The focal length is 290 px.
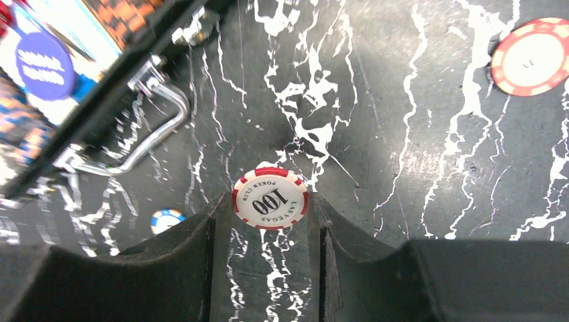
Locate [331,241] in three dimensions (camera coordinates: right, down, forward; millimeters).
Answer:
(13, 22, 82)

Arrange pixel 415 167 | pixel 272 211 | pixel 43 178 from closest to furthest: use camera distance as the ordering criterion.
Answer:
pixel 272 211
pixel 415 167
pixel 43 178

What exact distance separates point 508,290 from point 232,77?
0.678ft

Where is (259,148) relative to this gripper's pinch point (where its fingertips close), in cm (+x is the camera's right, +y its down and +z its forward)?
(-1.2, -2.9, 7.7)

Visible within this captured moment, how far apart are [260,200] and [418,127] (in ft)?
0.400

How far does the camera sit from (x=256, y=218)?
14.9 cm

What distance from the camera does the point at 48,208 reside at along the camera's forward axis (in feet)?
0.983

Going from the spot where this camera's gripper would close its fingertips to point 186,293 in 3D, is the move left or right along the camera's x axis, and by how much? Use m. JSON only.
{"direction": "left", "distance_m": 0.016}

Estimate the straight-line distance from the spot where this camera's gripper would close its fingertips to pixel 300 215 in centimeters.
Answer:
1.8

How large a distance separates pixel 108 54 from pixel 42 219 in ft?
0.726

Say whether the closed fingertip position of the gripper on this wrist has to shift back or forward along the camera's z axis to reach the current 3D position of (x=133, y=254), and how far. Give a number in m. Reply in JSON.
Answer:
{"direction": "back", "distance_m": 0.079}

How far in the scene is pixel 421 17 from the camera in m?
0.175

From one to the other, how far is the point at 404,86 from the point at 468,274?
0.588ft

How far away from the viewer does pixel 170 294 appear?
62 mm

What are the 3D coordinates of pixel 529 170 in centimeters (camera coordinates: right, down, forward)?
(16.1, 0.4, 18.9)

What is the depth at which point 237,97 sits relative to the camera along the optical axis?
0.710ft

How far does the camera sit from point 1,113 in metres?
0.216

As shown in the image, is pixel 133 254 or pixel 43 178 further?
pixel 43 178

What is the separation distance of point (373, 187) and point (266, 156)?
0.275ft

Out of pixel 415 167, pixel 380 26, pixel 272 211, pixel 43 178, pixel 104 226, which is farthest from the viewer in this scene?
pixel 104 226

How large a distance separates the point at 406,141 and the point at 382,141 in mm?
16

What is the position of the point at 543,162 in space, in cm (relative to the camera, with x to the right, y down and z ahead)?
(16.7, -0.1, 18.6)

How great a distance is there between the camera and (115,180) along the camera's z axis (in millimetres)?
268

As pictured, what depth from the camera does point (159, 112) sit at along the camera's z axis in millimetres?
234

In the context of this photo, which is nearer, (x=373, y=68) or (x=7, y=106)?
(x=373, y=68)

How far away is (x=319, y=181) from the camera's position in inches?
8.81

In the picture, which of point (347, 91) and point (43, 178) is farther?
point (43, 178)
